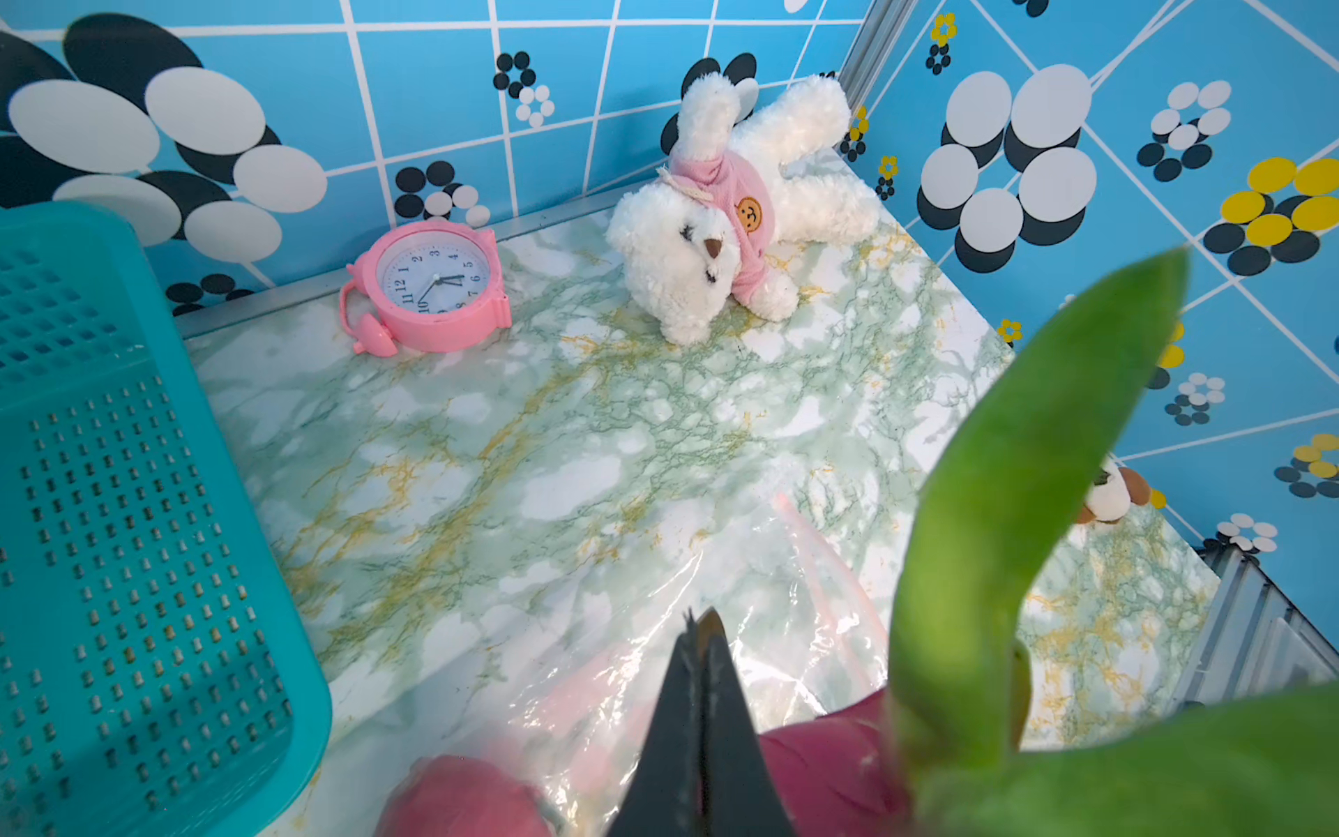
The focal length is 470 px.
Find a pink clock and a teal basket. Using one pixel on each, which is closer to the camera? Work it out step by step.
Pink clock: pixel (429, 271), depth ≈ 40.3 cm
Teal basket: pixel (164, 692), depth ≈ 27.6 cm
Comparison: 27.6 < 40.3
Closer: teal basket
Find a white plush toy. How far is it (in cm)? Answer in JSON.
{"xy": [694, 228], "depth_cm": 41.0}
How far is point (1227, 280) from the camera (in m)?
0.48
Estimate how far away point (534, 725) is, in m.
0.31
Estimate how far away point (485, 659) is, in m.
0.32
